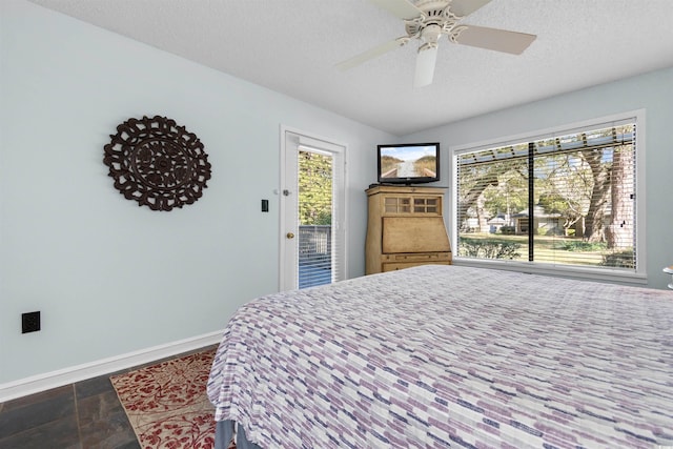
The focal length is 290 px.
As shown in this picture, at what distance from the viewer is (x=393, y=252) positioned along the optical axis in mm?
3332

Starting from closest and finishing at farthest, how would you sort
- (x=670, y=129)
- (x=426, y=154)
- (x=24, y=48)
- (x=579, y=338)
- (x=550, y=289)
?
(x=579, y=338) → (x=550, y=289) → (x=24, y=48) → (x=670, y=129) → (x=426, y=154)

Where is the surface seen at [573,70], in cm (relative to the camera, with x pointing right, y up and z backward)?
(201, 130, -243)

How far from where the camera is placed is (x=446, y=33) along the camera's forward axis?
5.20 ft

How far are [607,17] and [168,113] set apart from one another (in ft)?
10.1

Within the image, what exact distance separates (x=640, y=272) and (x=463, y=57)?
2433 mm

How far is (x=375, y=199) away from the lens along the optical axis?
11.5 feet

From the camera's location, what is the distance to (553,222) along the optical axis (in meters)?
3.03

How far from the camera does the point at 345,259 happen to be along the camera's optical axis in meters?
3.55

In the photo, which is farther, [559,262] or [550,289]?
[559,262]

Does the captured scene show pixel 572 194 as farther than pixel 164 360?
Yes

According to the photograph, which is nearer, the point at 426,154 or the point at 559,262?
the point at 559,262

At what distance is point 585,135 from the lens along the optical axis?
2838 mm

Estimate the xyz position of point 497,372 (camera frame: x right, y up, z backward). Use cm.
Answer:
(35, -32, -62)

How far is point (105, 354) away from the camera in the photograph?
77.3 inches

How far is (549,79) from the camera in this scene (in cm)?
257

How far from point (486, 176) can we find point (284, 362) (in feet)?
11.3

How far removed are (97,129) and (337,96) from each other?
6.70 feet

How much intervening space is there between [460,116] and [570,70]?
1163 mm

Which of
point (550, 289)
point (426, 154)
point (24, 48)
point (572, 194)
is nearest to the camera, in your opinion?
point (550, 289)

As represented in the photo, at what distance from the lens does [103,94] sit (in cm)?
197

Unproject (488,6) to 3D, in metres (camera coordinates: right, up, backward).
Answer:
(0.91, 1.31, -1.72)

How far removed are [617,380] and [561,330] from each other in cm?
31
